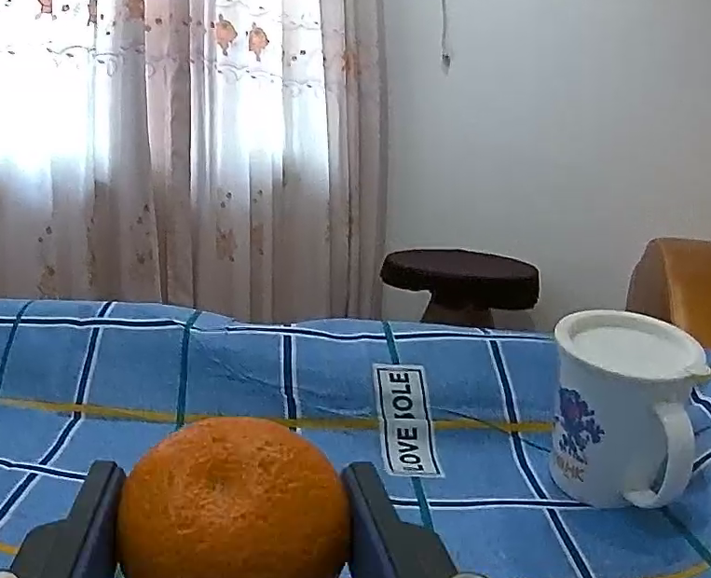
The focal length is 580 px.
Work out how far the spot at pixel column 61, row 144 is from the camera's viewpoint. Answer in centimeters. 122.4 centimeters
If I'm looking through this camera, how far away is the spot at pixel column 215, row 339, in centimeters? 40.4 centimeters
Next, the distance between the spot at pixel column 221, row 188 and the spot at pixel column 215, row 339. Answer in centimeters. 140.2 centimeters
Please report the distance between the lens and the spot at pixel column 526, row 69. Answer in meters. 2.251 meters
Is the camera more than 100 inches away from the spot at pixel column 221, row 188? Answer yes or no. no
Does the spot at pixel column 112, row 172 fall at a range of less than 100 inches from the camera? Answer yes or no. yes
